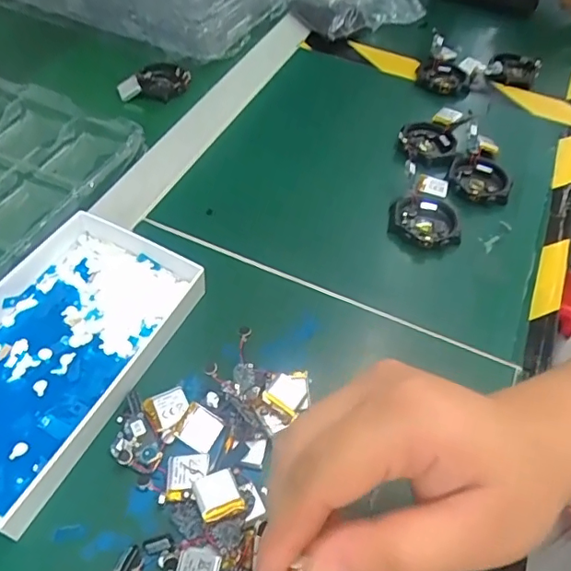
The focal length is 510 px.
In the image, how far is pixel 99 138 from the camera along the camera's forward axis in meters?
0.432

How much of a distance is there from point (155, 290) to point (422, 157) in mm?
254

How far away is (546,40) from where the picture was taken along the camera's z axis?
72.2 centimetres

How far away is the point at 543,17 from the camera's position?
0.658 meters

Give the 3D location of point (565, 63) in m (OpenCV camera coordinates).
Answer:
(0.319, -0.254, 0.586)

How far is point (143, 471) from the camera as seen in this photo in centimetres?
27.2

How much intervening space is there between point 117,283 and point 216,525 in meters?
0.164

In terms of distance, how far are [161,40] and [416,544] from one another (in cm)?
52.6

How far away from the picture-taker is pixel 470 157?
443mm

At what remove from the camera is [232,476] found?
0.863 ft

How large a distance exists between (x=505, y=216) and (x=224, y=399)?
272 millimetres

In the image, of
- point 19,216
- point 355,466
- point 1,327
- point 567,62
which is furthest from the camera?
point 567,62

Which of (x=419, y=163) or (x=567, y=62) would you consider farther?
(x=567, y=62)

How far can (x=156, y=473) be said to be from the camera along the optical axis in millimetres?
272

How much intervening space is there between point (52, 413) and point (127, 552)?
8.6 cm

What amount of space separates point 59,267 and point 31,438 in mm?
117

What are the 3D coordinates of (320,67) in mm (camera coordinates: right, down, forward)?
(38, -236, 556)

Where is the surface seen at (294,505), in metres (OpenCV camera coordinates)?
(0.003, 0.069, 0.160)

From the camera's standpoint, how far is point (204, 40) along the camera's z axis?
51.2 cm

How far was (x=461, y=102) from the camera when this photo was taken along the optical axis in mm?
534

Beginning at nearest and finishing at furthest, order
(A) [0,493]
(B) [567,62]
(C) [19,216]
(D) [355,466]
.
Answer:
(D) [355,466] < (A) [0,493] < (C) [19,216] < (B) [567,62]

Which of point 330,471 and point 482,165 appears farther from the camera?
point 482,165

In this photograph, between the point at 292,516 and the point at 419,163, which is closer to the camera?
the point at 292,516
